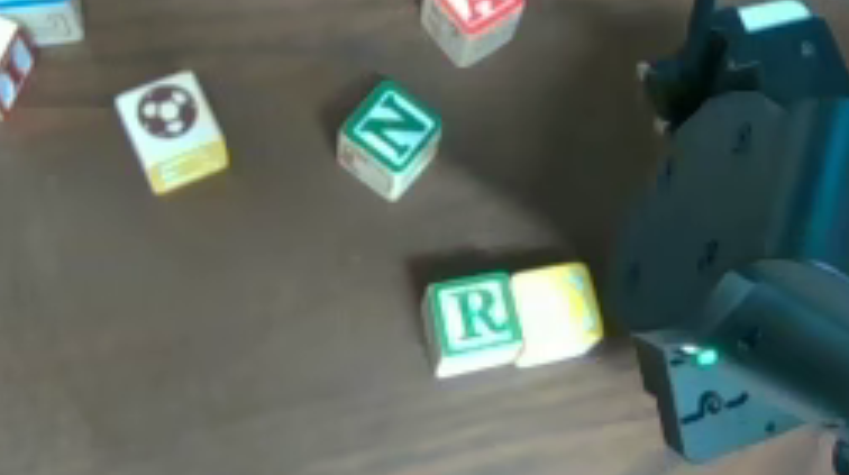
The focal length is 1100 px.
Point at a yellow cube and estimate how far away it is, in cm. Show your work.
Location: (560, 311)
Edges: (552, 264), (560, 358)
Span in the image = √((560 − 552)² + (358 − 264)²) = 94 px
Physical span ≈ 3.5 cm
Distance = focal length × physical span ÷ span in the image = 1100 × 3.5 ÷ 94 = 41.0 cm
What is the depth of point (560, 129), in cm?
45.7
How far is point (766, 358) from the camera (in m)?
0.222
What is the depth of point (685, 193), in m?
0.249
